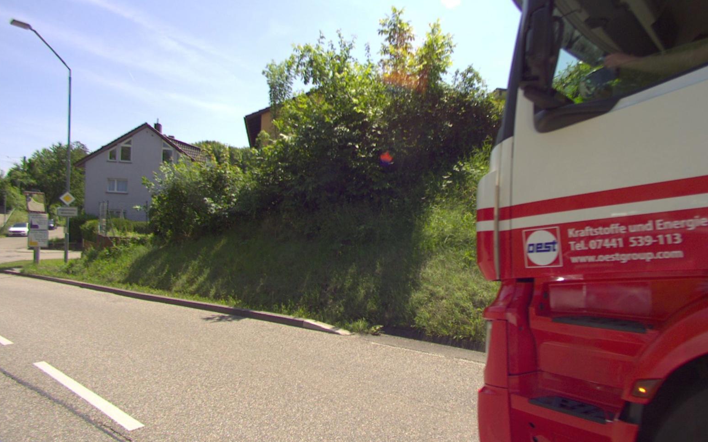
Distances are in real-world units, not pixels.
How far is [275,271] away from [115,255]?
9.21 metres

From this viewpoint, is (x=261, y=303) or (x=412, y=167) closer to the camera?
(x=261, y=303)

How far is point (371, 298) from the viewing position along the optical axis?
8.12m

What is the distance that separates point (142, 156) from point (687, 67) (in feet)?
152

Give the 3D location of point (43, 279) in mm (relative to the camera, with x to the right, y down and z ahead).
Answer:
(-10666, 1967, 15866)

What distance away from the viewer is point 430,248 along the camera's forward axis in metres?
8.68

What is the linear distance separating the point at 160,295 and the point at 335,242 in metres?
4.30

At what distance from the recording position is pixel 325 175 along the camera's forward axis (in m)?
11.5

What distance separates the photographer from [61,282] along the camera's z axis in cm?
1484

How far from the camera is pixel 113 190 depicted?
140ft

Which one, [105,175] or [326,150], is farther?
[105,175]

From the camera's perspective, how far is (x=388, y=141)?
11.4 meters

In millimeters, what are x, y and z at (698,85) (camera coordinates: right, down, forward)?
(1304, -500, 1700)

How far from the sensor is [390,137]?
36.7ft

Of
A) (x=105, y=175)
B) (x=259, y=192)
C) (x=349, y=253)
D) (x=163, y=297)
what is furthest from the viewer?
(x=105, y=175)

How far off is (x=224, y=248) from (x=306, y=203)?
265 centimetres

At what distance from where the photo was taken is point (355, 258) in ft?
31.5

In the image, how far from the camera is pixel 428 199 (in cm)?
1004

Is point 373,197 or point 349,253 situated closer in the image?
point 349,253

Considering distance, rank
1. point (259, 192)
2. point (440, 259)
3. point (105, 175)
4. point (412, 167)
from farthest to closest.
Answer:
point (105, 175) > point (259, 192) > point (412, 167) > point (440, 259)

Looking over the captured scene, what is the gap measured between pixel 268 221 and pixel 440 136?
17.4 ft

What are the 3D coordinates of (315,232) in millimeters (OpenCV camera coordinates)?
(-953, 283, 11340)

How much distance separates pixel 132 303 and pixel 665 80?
10.8 metres
